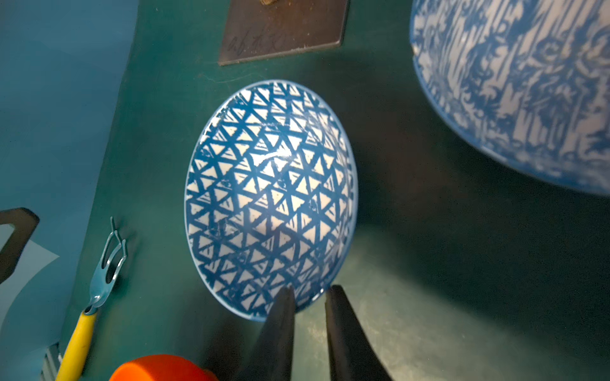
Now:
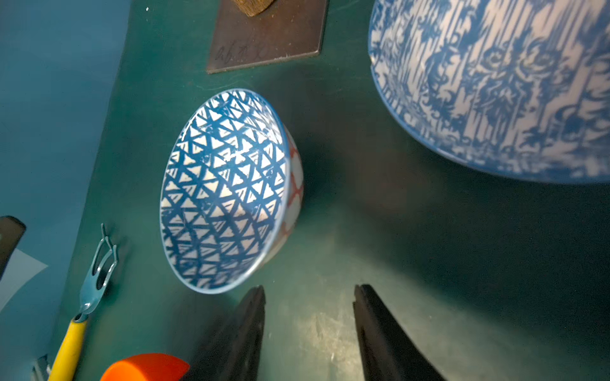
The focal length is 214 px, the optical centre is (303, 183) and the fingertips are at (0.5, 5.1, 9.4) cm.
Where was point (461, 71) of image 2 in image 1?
[508, 65]
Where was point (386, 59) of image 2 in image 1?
[428, 49]
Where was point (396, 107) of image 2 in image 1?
[445, 105]
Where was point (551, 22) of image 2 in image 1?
out of view
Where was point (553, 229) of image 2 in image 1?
out of view
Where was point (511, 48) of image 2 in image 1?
[571, 39]
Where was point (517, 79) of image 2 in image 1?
[577, 74]
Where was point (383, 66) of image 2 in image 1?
[426, 58]
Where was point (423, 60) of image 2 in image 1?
[465, 52]
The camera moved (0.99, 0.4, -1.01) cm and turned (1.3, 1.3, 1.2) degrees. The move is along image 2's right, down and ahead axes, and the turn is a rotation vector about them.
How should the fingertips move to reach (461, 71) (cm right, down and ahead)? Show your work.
Same point in image 1: (508, 65)
Lens distortion: small
With the camera's turn undone = (508, 65) rotated by (-1.3, -1.3, -1.2) degrees = (494, 70)
Parallax in x = 494 - 461 = 33 px
Pixels from centre = 494 - 303 = 191 px
Depth = (focal length * move right - pixels from centre * move ahead) / parallax = (214 * 0.99 - 191 * (-1.01)) / 33 = (211.86 - (-192.91)) / 33 = 404.77 / 33 = 12.3 cm
Right of the camera ≈ 9.1 cm
Down from the camera ≈ -6.0 cm
From the fingertips = (right, down, depth) - fingertips = (9.1, -6.0, 12.3) - (0.5, 5.1, 9.4) = (8.6, -11.1, 2.9) cm
Is that point where the fingertips would close? no
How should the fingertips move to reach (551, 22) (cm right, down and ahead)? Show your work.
Same point in image 1: out of view, so can't triangulate
Depth ≈ 10.7 cm
Right of the camera ≈ 12.5 cm
Down from the camera ≈ -7.5 cm
From the fingertips = (right, down, depth) - fingertips = (12.5, -7.5, 10.7) - (0.5, 5.1, 9.4) = (12.0, -12.6, 1.3) cm
Is that point where the fingertips would close? no
